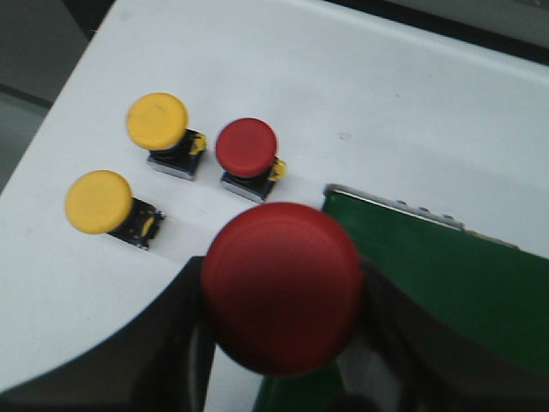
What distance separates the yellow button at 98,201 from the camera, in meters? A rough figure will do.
It's roughly 0.25m from the lens.
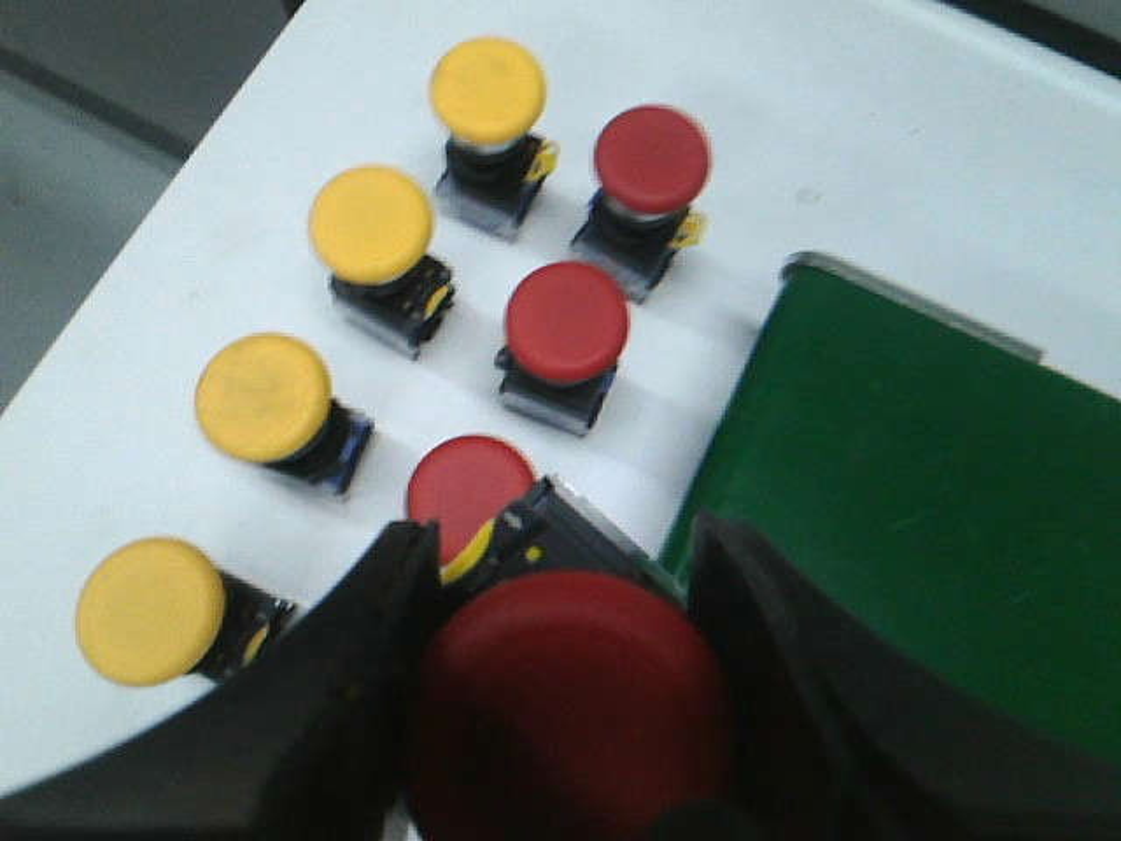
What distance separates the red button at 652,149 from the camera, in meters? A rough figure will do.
It's roughly 0.27m from the lens.
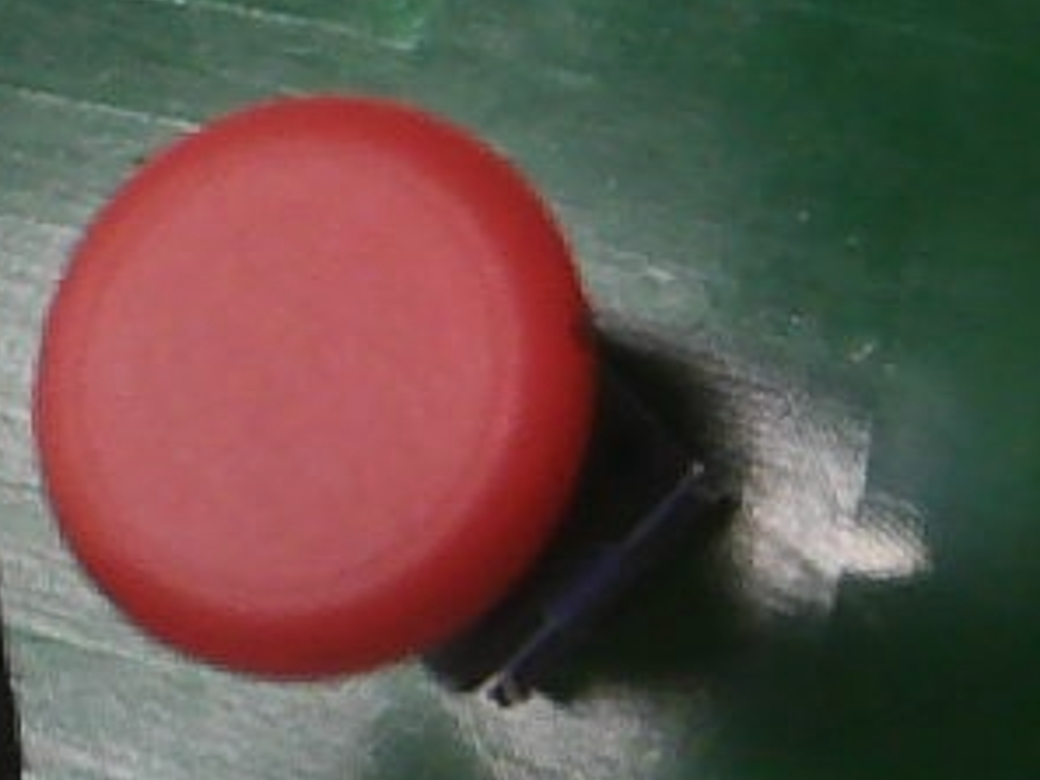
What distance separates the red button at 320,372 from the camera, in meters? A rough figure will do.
It's roughly 0.11m from the lens.
